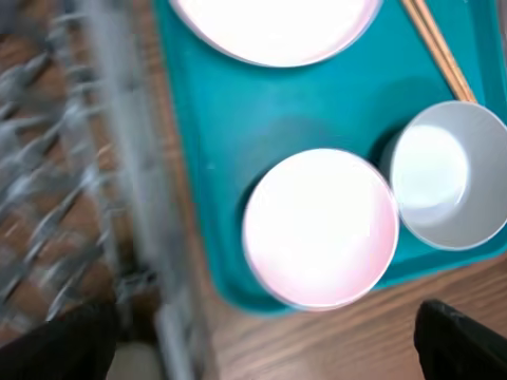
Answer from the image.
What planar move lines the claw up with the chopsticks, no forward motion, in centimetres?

16 right / 5 up

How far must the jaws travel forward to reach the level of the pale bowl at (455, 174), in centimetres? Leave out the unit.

23

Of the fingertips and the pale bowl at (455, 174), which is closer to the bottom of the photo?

the fingertips

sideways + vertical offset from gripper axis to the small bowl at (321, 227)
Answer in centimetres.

5 right / 9 down

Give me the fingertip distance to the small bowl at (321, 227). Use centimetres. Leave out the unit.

21

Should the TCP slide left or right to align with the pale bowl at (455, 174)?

right

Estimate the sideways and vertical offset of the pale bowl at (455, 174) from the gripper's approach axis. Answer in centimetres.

18 right / 6 down

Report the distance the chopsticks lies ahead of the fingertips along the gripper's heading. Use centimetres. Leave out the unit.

28

